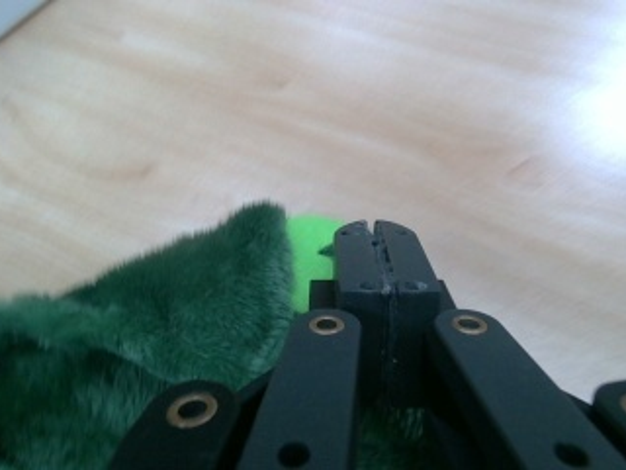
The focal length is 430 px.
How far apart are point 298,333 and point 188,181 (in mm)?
113

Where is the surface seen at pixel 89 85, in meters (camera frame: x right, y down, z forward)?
(-0.106, -0.071, 0.207)

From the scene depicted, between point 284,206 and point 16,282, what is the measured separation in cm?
9.9

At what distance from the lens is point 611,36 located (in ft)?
0.560

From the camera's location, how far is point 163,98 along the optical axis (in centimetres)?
19.3

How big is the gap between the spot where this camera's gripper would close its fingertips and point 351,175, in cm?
5.2

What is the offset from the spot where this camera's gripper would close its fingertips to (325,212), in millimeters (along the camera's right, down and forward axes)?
(-11, -14, 38)

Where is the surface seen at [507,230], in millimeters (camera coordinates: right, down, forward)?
(63, -2, 135)

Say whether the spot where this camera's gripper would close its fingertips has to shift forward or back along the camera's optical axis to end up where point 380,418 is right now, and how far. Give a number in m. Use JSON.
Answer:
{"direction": "back", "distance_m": 0.029}

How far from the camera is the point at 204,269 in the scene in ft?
0.399

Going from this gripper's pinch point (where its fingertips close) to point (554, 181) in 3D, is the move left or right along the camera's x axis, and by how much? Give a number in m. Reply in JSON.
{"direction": "right", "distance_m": 0.068}

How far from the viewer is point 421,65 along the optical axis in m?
0.179

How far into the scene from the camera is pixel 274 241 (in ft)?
0.411

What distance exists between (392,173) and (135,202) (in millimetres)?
97

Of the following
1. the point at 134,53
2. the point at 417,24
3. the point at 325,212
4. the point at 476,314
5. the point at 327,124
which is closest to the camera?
the point at 476,314

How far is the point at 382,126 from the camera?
0.542ft

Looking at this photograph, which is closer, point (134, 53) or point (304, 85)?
point (304, 85)

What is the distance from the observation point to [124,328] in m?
0.103

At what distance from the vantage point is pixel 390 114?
0.168m

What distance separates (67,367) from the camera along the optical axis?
0.323 ft

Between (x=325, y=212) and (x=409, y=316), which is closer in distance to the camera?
(x=409, y=316)

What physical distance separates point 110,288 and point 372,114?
0.113 m

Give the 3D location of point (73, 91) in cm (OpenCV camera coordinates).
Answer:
(-11.3, -6.8, 20.6)

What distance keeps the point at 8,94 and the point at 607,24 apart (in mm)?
276

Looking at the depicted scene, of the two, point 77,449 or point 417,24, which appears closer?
point 77,449

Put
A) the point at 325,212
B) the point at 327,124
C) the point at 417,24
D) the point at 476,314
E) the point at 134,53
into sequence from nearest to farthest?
the point at 476,314, the point at 325,212, the point at 327,124, the point at 417,24, the point at 134,53
